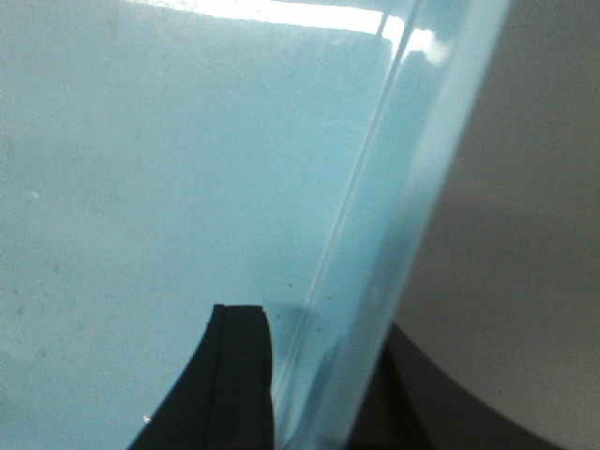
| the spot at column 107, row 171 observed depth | 166 millimeters |
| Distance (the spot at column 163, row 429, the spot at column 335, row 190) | 107 millimeters |
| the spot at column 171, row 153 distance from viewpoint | 162 millimeters |
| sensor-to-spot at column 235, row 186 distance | 163 millimeters |
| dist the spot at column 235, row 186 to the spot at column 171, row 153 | 25 millimeters |
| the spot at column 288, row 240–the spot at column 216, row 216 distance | 27 millimeters |
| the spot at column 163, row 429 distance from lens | 68 millimeters |
